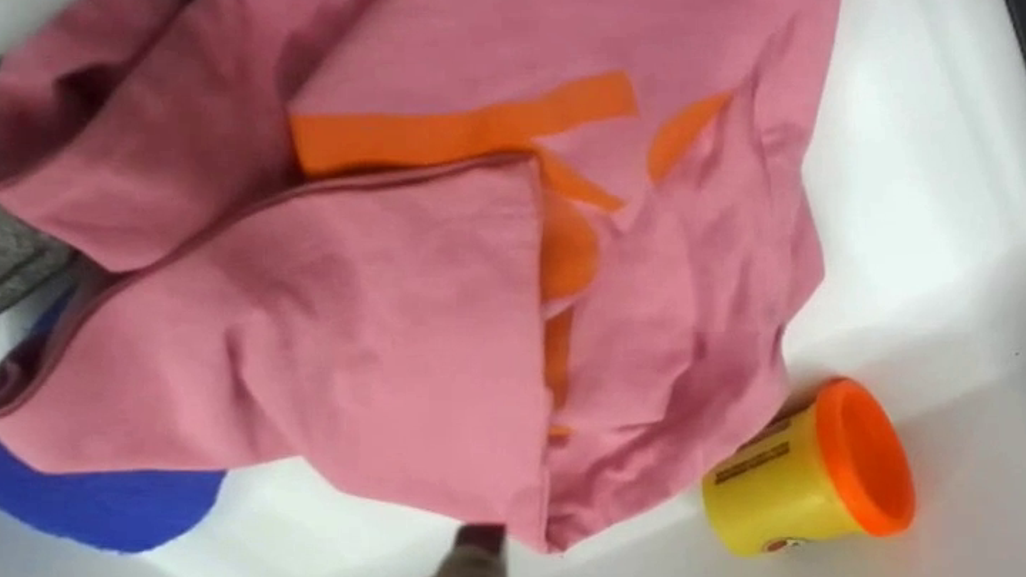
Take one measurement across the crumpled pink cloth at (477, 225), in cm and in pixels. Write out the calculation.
Physical span ~ 18.9 cm
Endpoints: (30, 225), (814, 225)
Span in pixels = 814 - 30 = 784 px
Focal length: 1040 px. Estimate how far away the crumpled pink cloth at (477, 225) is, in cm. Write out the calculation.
Depth = focal length * physical span / span in pixels = 1040 * 18.9 / 784 = 25.1 cm
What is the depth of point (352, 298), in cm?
26.8
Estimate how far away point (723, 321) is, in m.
0.300
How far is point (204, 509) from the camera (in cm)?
33.3
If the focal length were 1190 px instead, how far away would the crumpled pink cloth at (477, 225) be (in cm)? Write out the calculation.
Depth = focal length * physical span / span in pixels = 1190 * 18.9 / 784 = 28.7 cm
